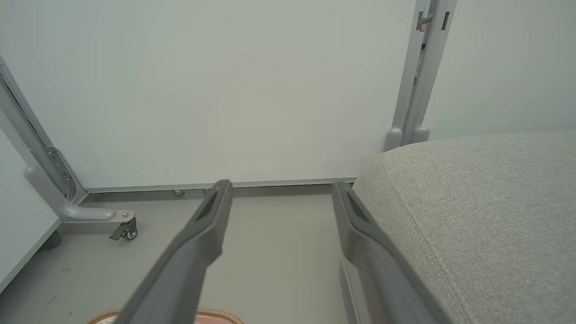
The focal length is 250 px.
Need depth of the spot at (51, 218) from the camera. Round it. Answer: roughly 62 centimetres
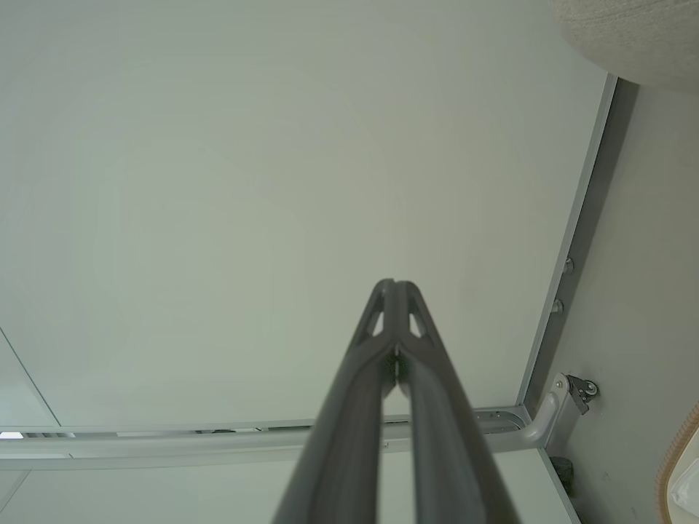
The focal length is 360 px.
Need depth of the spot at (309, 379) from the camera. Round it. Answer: roughly 84 centimetres
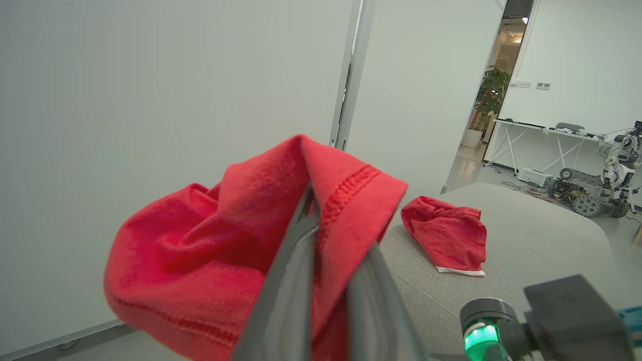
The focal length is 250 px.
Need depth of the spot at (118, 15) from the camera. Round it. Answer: roughly 37 centimetres
